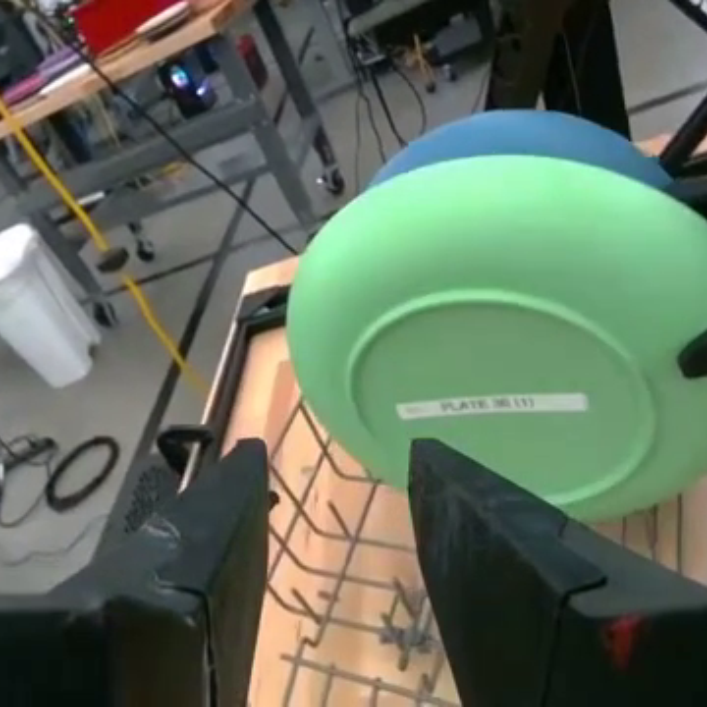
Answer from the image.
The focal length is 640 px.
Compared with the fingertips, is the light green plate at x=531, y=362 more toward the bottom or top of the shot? top
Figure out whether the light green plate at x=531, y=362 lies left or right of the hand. right
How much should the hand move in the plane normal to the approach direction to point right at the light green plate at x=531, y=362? right by 10.4cm, down by 4.8cm
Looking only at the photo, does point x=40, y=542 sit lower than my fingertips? yes
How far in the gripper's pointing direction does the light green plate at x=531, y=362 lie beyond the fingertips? 18.6cm
